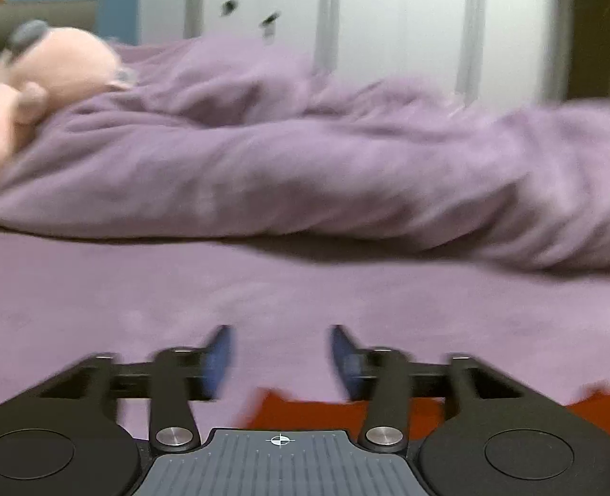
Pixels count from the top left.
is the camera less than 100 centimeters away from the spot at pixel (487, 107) No.
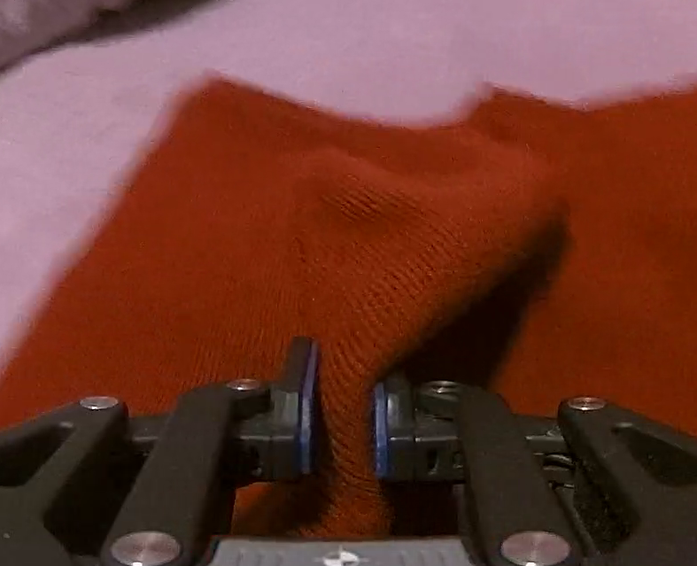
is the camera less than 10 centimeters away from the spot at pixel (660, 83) No.
